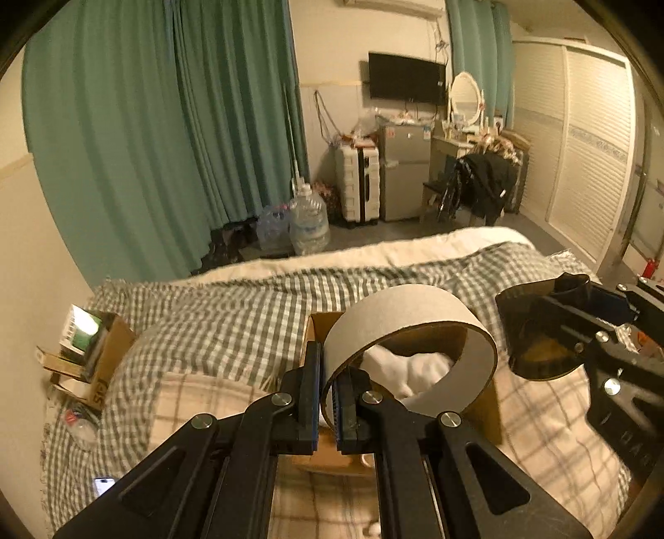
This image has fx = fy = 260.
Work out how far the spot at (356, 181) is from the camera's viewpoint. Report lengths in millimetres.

1735 mm.

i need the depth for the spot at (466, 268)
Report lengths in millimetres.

464 mm.

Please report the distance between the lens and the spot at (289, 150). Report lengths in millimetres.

1964 mm.

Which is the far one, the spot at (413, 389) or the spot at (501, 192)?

The spot at (501, 192).

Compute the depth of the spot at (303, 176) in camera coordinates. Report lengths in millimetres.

2090 mm.

